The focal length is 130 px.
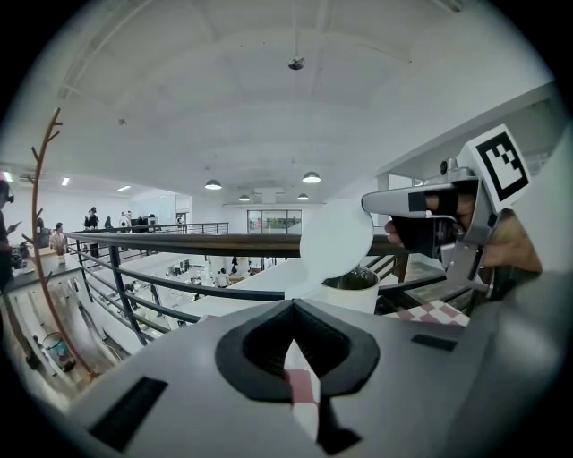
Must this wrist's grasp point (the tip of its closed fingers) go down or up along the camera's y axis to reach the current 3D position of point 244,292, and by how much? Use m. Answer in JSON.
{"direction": "down", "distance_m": 0.188}

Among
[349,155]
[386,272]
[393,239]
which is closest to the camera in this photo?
[393,239]

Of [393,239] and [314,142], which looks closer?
[393,239]

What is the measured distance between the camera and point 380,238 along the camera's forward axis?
43.0cm

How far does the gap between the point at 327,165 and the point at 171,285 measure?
17.369 feet

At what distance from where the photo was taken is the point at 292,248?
1.424 ft

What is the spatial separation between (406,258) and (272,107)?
394.9 centimetres

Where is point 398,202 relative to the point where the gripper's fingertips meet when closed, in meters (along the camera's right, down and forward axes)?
(0.109, -0.084, 0.009)

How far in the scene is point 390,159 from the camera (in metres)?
1.96

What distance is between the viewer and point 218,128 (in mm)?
2748

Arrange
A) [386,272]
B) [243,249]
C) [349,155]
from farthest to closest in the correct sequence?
[349,155], [386,272], [243,249]

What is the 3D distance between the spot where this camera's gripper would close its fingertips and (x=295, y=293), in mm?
76

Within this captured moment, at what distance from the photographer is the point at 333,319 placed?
69mm

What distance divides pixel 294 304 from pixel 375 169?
10.971ft

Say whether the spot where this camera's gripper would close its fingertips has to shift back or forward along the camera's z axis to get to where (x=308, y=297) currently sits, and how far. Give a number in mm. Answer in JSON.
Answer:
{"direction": "forward", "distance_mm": 66}

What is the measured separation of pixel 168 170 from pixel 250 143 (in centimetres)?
256.9

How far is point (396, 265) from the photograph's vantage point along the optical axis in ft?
6.49

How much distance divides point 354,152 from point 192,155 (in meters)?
4.94

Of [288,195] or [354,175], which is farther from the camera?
[288,195]

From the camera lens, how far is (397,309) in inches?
61.37

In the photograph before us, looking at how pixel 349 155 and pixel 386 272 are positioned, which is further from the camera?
pixel 349 155

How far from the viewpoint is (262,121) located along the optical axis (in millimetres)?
2725

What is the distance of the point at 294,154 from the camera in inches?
159.31

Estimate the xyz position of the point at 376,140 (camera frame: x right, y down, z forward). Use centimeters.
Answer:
(178.5, -184.3, 217.0)

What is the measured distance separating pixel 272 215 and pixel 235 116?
4514 mm

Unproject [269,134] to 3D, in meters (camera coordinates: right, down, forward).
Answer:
(-0.514, -2.627, 3.203)

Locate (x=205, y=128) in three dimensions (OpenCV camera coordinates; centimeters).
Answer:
(-212.8, -262.9, 263.5)
